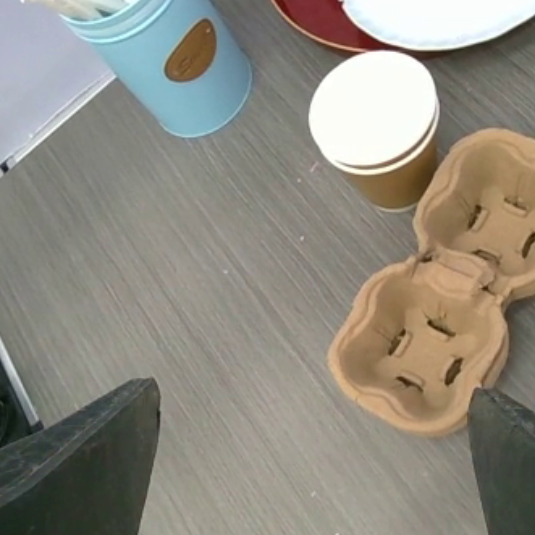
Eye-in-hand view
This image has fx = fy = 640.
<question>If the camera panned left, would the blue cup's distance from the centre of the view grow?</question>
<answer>no</answer>
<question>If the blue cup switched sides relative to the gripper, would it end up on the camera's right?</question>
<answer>yes</answer>
